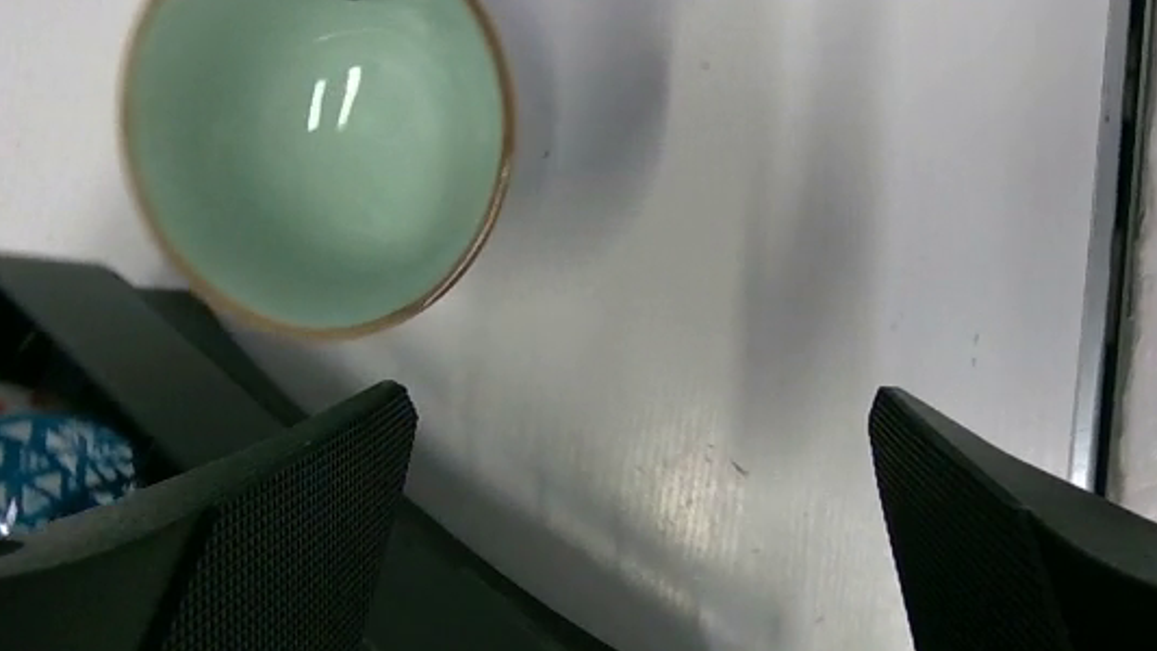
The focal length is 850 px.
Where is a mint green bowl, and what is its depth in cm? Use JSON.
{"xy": [320, 135], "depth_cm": 27.6}
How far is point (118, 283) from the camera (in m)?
0.294
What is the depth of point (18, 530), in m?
0.239
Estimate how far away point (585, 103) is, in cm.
32.3
